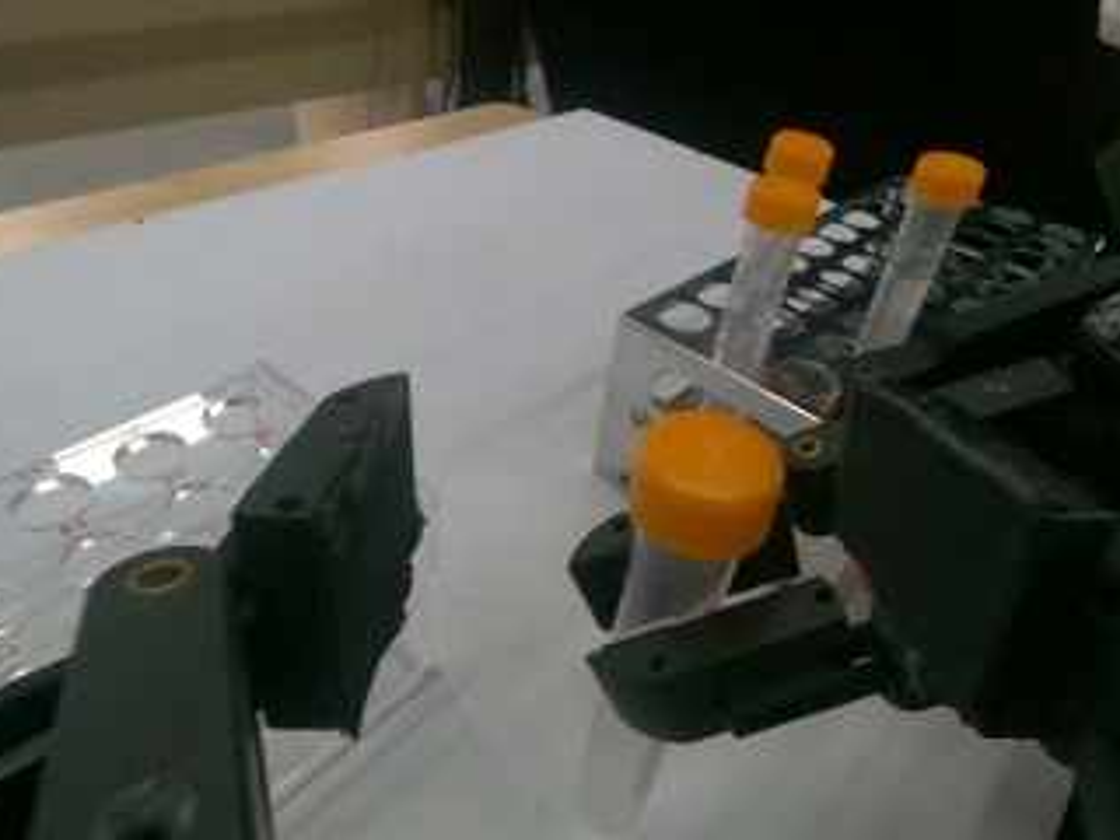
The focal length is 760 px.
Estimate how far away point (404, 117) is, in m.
1.817
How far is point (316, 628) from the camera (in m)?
0.076
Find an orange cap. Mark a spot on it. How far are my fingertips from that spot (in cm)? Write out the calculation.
Where the fingertips would meet: pixel (616, 433), depth ≈ 11.2 cm
Orange cap: pixel (712, 470), depth ≈ 12.0 cm
Forward = object depth - fingertip depth = 12.0 - 11.2 = 0.8 cm
Right of the fingertips ≈ 1.6 cm
Down from the fingertips ≈ 0.6 cm
Straight-line distance = √(forward² + right² + down²) = √(0.8² + 1.6² + 0.6²) = 1.9 cm
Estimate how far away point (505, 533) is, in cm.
27.8
